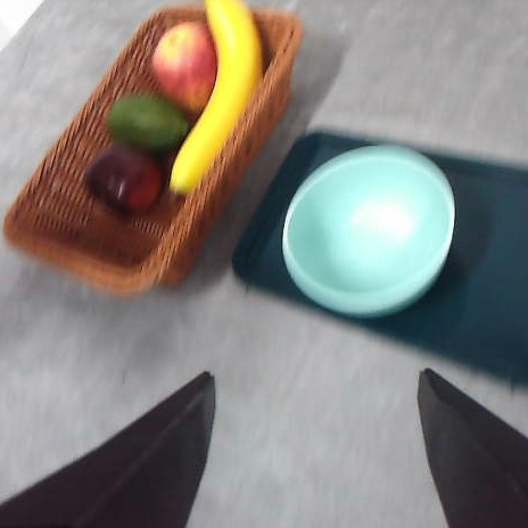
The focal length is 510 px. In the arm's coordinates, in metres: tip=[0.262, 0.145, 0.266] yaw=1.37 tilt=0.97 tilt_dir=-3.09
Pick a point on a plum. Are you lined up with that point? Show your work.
Plum: pixel (129, 179)
Where the gripper would land if lowered straight down: (449, 508)
Error right in the image ≈ -0.233 m
Error up in the image ≈ 0.265 m
Image right, in the arm's axes = (cos(yaw), sin(yaw)) = (cos(1.37), sin(1.37)) = (0.199, 0.980)
Image up, in the arm's axes = (-sin(yaw), cos(yaw)) = (-0.980, 0.199)
Move = error right × image right + error up × image up = -0.233 × (0.199, 0.980) + 0.265 × (-0.980, 0.199) = (-0.306, -0.176) m
New position = tip + move = (0.262, 0.145) + (-0.306, -0.176) = (-0.044, -0.031) m
Distance to move = √((-0.306)² + (-0.176)²) = 0.353 m
Lined up (within 0.02 m)? 0.353 ≥ 0.02, so no
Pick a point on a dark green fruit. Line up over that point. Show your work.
Dark green fruit: pixel (148, 121)
Where the gripper would land if lowered straight down: (449, 508)
Error right in the image ≈ -0.219 m
Error up in the image ≈ 0.323 m
Image right, in the arm's axes = (cos(yaw), sin(yaw)) = (cos(1.37), sin(1.37)) = (0.199, 0.980)
Image up, in the arm's axes = (-sin(yaw), cos(yaw)) = (-0.980, 0.199)
Move = error right × image right + error up × image up = -0.219 × (0.199, 0.980) + 0.323 × (-0.980, 0.199) = (-0.360, -0.150) m
New position = tip + move = (0.262, 0.145) + (-0.360, -0.150) = (-0.098, -0.005) m
Distance to move = √((-0.360)² + (-0.150)²) = 0.390 m
Lined up already (within 0.02 m)? 0.390 ≥ 0.02, so no
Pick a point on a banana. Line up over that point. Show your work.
Banana: pixel (220, 89)
Where the gripper would land if lowered straight down: (449, 508)
Error right in the image ≈ -0.150 m
Error up in the image ≈ 0.345 m
Image right, in the arm's axes = (cos(yaw), sin(yaw)) = (cos(1.37), sin(1.37)) = (0.199, 0.980)
Image up, in the arm's axes = (-sin(yaw), cos(yaw)) = (-0.980, 0.199)
Move = error right × image right + error up × image up = -0.150 × (0.199, 0.980) + 0.345 × (-0.980, 0.199) = (-0.368, -0.078) m
New position = tip + move = (0.262, 0.145) + (-0.368, -0.078) = (-0.106, 0.067) m
Distance to move = √((-0.368)² + (-0.078)²) = 0.376 m
Lined up already (within 0.02 m)? 0.376 ≥ 0.02, so no
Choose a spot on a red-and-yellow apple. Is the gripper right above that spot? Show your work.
Red-and-yellow apple: pixel (186, 64)
Where the gripper would land if lowered straight down: (449, 508)
Error right in the image ≈ -0.178 m
Error up in the image ≈ 0.370 m
Image right, in the arm's axes = (cos(yaw), sin(yaw)) = (cos(1.37), sin(1.37)) = (0.199, 0.980)
Image up, in the arm's axes = (-sin(yaw), cos(yaw)) = (-0.980, 0.199)
Move = error right × image right + error up × image up = -0.178 × (0.199, 0.980) + 0.370 × (-0.980, 0.199) = (-0.398, -0.101) m
New position = tip + move = (0.262, 0.145) + (-0.398, -0.101) = (-0.136, 0.044) m
Distance to move = √((-0.398)² + (-0.101)²) = 0.411 m
Lined up (within 0.02 m)? 0.411 ≥ 0.02, so no
